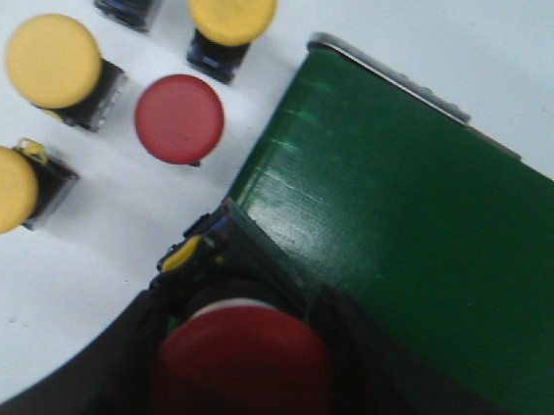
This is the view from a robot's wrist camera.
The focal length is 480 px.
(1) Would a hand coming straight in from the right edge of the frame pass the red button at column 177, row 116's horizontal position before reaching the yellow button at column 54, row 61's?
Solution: yes
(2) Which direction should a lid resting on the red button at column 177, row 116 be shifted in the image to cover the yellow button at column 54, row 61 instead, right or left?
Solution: left
